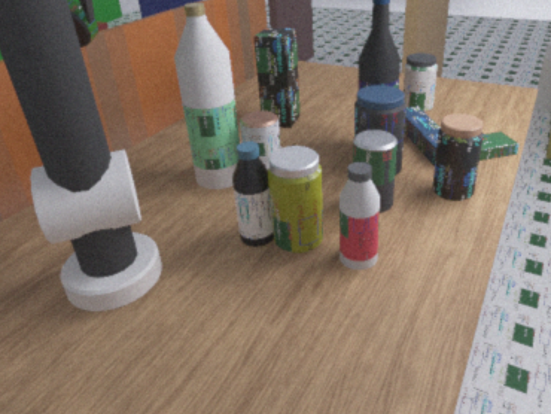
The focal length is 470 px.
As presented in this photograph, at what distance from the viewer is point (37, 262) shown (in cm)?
71.8

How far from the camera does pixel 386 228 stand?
71.6 cm

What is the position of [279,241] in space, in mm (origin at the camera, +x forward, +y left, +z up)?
(684, -7, -49)

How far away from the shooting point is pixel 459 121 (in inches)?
27.86

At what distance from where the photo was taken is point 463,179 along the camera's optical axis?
2.388 feet

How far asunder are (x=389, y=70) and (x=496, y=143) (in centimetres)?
25.6

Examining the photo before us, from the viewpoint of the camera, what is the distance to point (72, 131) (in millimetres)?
508

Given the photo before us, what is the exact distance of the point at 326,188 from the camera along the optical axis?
82.2 centimetres

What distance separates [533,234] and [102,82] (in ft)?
5.186

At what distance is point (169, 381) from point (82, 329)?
14.5 centimetres

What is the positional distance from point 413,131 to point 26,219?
723 mm

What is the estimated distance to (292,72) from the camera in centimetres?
99.0

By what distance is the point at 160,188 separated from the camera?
0.865 meters

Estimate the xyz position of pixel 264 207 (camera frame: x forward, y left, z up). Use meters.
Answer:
(0.672, 0.015, 0.000)

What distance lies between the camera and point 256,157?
2.099ft

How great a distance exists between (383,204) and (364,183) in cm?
16.3

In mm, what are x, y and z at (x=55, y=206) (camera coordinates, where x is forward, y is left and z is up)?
(545, 246, 3)
